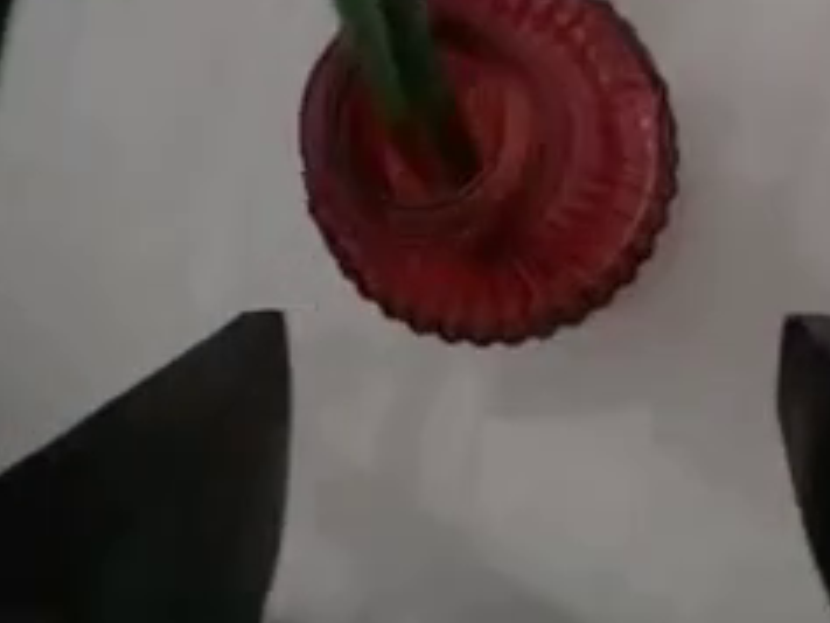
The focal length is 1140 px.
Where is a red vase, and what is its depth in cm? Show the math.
Position in the image: (495, 148)
Endpoints: (340, 262), (645, 50)
Span in pixels = √((645 - 340)² + (262 - 50)²) = 371 px
True span ≈ 5.4 cm
Distance = focal length · true span / span in pixels = 1140 · 5.4 / 371 = 16.6 cm
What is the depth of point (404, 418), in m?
0.259
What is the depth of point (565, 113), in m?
0.160
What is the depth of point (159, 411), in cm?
8.1
